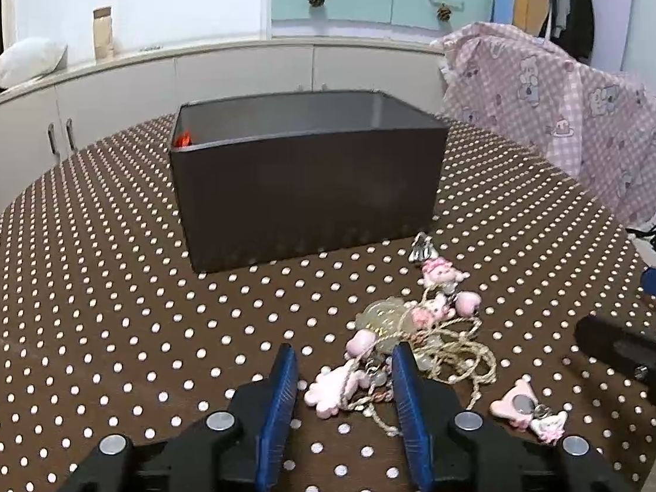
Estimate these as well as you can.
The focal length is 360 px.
Width-wise, the pink charm at 324,394 comes in at 1.4 centimeters.
Between the dark box and the pink charm at 324,394, the more distant from the lens is the dark box.
